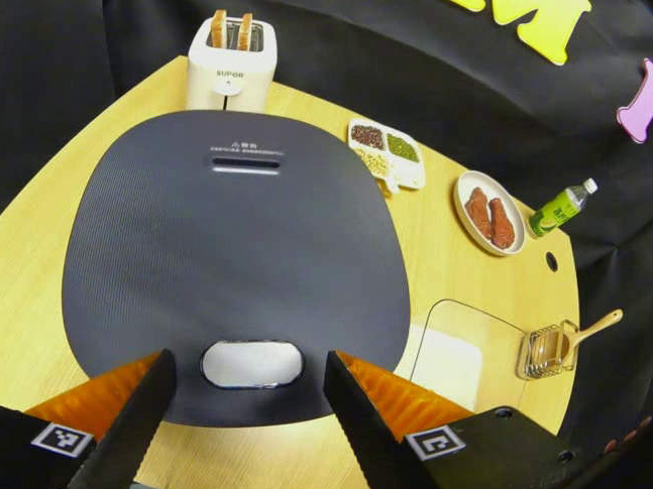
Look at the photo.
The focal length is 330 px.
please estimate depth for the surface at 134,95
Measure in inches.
The depth is 16.1 inches.

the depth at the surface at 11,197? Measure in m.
It's about 0.523 meters away.

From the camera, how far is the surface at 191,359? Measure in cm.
The surface at 191,359 sits about 13.0 centimeters away.

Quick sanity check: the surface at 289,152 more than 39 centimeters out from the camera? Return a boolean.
False

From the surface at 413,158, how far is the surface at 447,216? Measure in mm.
About 135 millimeters apart.

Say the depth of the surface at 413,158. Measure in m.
The depth is 0.560 meters.

